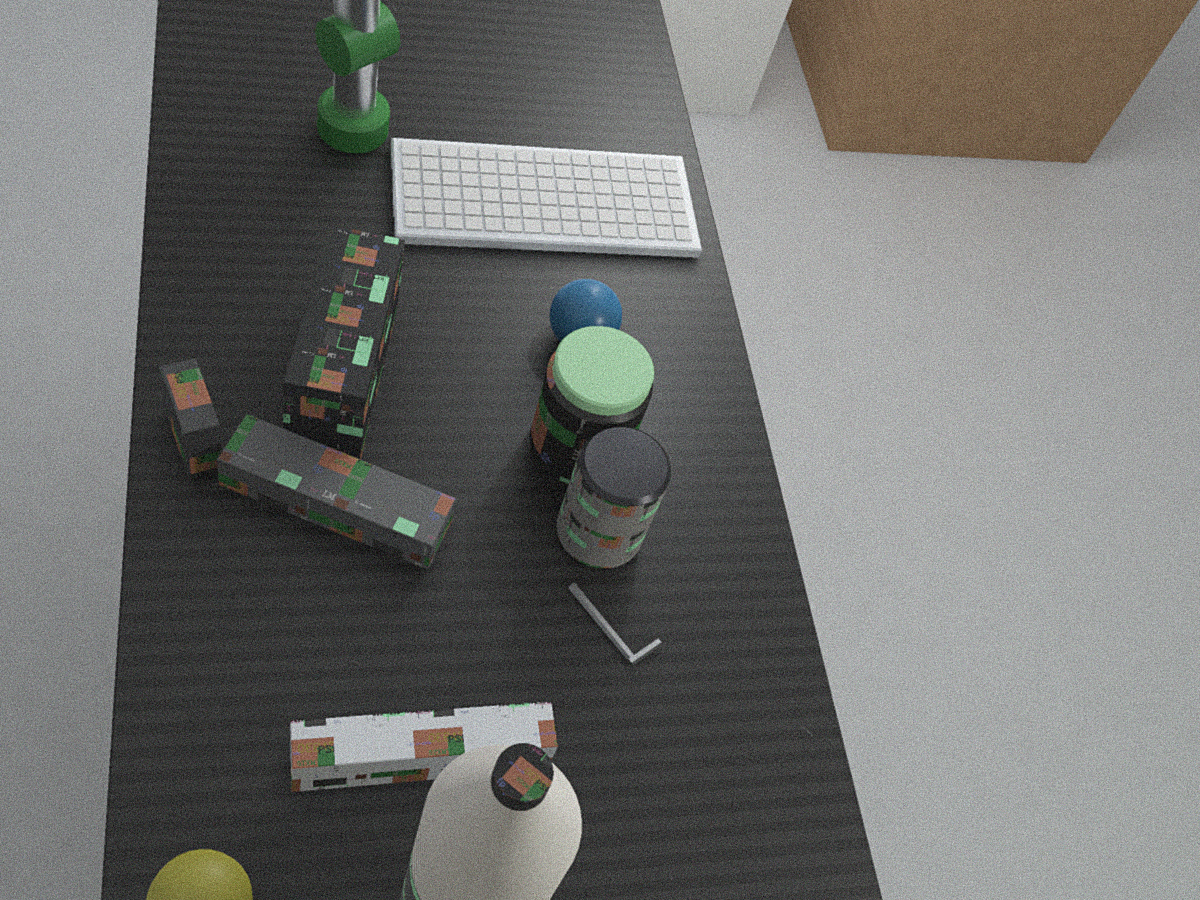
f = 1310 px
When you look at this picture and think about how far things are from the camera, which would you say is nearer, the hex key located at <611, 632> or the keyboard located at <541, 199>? hex key
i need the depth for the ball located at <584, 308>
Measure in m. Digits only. 1.16
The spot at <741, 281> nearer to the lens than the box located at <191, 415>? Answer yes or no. no
